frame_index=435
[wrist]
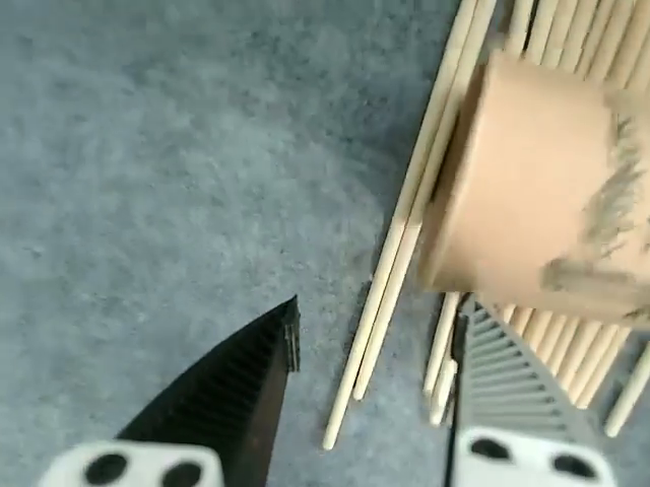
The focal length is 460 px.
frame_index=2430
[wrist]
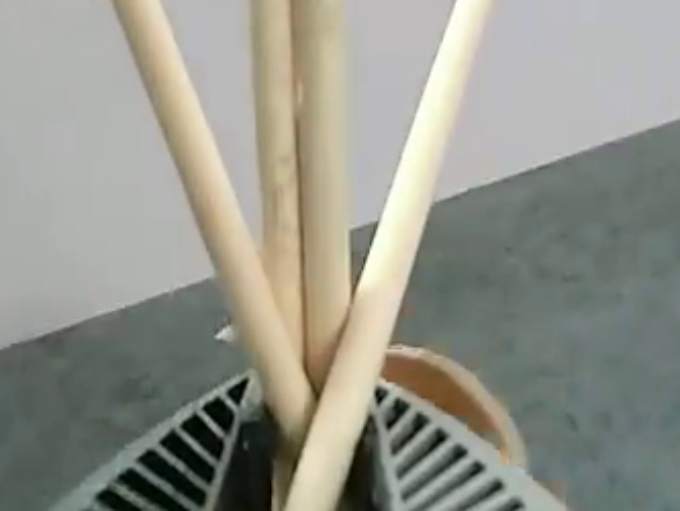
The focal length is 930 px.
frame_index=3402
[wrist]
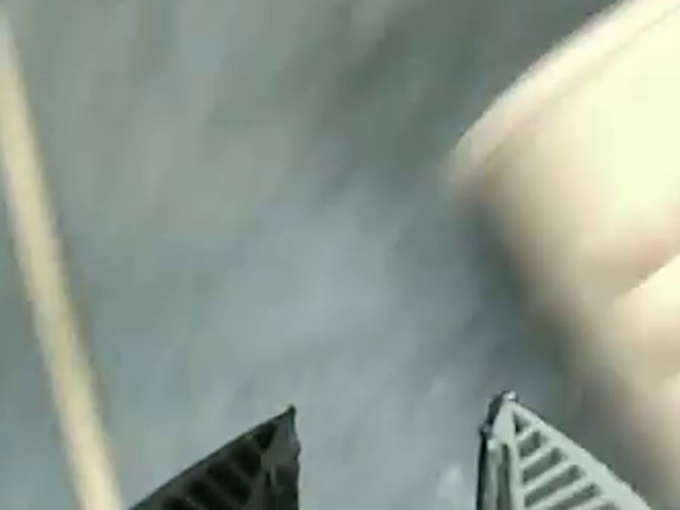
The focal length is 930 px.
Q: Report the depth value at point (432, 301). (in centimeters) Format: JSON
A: {"result_cm": 22.3}
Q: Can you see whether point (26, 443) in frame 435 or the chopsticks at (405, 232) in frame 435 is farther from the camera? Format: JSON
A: {"result": "point (26, 443) in frame 435"}
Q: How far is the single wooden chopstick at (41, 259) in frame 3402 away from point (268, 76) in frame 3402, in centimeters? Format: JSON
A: {"result_cm": 7.3}
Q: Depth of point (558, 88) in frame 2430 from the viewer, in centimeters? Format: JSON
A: {"result_cm": 61.6}
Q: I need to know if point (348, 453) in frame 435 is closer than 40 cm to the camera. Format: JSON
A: {"result": true}
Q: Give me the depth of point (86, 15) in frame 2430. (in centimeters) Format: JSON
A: {"result_cm": 46.3}
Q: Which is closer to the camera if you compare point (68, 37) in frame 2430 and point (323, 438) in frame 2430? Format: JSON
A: {"result": "point (323, 438) in frame 2430"}
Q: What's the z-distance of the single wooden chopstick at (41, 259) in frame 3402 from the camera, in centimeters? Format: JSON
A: {"result_cm": 23.7}
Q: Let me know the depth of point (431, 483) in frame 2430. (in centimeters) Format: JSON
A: {"result_cm": 10.4}
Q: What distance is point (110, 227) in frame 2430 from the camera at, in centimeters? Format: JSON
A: {"result_cm": 54.7}
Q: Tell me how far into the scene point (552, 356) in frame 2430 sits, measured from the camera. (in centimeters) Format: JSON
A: {"result_cm": 49.3}
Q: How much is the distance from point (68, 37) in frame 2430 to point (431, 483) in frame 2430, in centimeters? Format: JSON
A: {"result_cm": 41.5}
